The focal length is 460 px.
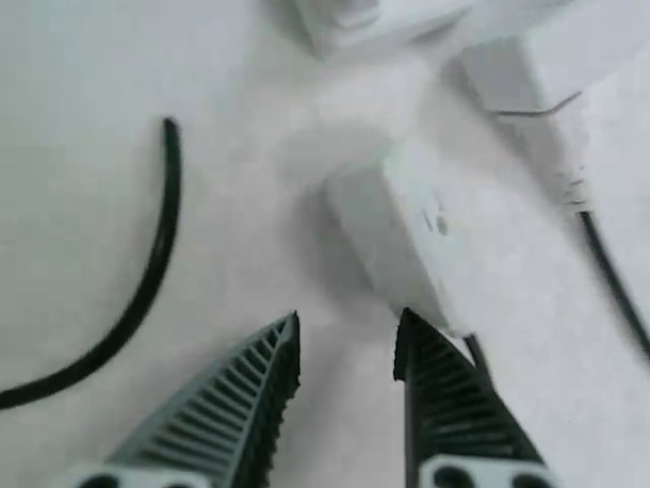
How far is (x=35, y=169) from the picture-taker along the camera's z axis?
115 mm

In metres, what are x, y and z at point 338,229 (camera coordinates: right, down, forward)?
(0.004, -0.004, 0.128)

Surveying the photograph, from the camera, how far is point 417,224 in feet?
0.373

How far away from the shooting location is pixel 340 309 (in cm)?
13.2

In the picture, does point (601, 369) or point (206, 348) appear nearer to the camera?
point (206, 348)

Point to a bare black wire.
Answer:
(153, 276)

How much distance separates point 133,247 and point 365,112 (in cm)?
7.2

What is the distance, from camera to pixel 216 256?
0.125 metres

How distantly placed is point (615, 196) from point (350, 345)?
92mm

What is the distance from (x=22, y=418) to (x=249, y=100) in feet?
0.344

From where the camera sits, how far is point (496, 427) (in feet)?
0.281

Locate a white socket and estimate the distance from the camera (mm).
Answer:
(391, 239), 118 mm

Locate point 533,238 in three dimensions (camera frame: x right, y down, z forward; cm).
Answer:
(6.2, -0.2, 13.8)

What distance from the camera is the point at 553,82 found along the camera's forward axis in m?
0.109

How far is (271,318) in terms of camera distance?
0.129 meters

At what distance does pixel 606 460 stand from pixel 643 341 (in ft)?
0.139

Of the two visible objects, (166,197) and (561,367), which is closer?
(166,197)

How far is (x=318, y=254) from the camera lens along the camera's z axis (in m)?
0.129
